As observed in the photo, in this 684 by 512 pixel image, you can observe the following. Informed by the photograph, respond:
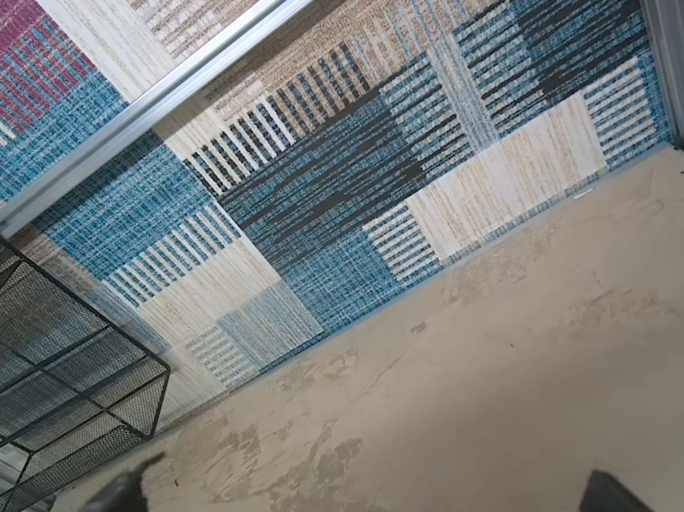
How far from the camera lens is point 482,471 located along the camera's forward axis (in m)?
0.40

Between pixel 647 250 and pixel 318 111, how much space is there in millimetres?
397

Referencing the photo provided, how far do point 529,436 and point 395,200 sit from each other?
0.32 meters

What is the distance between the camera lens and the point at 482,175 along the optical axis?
1.954 ft

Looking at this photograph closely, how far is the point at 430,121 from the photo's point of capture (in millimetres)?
560

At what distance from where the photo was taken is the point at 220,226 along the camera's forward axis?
24.63 inches

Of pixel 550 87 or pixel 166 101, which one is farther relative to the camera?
pixel 550 87

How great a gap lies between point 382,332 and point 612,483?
531 mm

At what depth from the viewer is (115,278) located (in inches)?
25.97

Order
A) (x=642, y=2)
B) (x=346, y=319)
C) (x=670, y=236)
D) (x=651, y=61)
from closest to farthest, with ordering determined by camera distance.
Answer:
(x=670, y=236)
(x=642, y=2)
(x=651, y=61)
(x=346, y=319)

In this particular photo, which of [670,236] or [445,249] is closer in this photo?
[670,236]

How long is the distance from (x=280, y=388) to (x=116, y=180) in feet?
1.13

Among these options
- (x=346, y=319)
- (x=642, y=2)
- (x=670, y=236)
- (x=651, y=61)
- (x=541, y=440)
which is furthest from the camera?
(x=346, y=319)

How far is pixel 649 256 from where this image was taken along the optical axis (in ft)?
1.47

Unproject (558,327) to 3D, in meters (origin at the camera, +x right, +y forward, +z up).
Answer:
(0.226, 0.455, -0.070)

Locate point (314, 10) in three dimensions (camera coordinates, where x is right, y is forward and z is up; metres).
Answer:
(-0.029, 0.495, 0.256)

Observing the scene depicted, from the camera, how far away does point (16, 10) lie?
48.2 cm

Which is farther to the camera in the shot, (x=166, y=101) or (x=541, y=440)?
(x=166, y=101)

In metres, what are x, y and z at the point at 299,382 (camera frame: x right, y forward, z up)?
(-0.060, 0.644, -0.169)

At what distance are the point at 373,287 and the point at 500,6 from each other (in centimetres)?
38.5

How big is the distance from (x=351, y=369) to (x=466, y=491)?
23.3 centimetres

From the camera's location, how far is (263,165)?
1.919 feet

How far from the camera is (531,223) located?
601 millimetres
